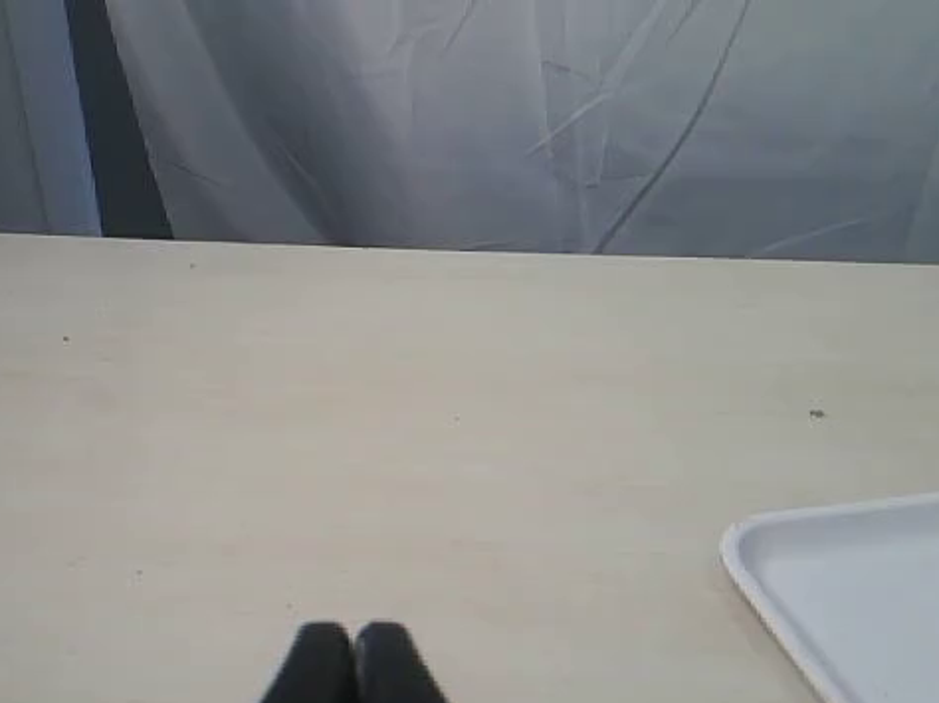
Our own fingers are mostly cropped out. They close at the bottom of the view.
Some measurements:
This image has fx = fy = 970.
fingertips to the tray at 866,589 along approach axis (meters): 0.227
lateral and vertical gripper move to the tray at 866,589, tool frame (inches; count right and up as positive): (7.7, -4.5)
